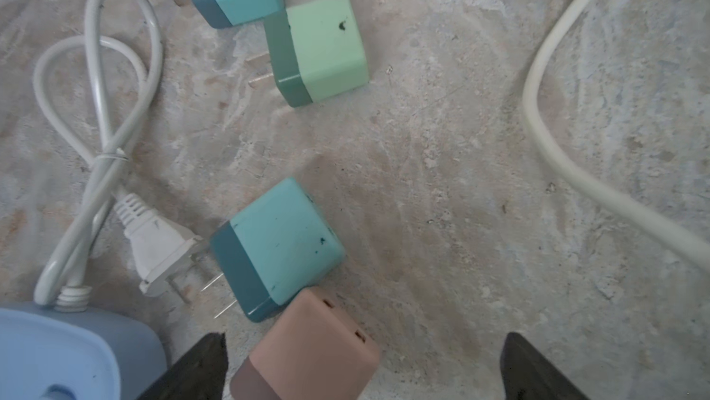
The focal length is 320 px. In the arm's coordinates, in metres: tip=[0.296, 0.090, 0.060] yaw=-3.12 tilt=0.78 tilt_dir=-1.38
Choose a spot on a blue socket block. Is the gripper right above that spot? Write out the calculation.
Blue socket block: at (275, 247)
Where the gripper would land: (366, 332)
Gap right in the picture: about -0.036 m
Gap up in the picture: about 0.031 m
Picture right, in the arm's axes = (cos(yaw), sin(yaw)) = (cos(-3.12), sin(-3.12)) = (-1.000, -0.022)
Picture up, in the arm's axes = (-sin(yaw), cos(yaw)) = (0.022, -1.000)
Move = gap right * picture right + gap up * picture up = -0.036 * (-1.000, -0.022) + 0.031 * (0.022, -1.000) = (0.037, -0.030) m
Target = tip + move = (0.296, 0.090) + (0.037, -0.030) = (0.333, 0.060) m
Length of the move = sqrt(0.037^2 + (-0.030)^2) = 0.048 m
Lined up (within 0.02 m)? 0.048 >= 0.02, so no
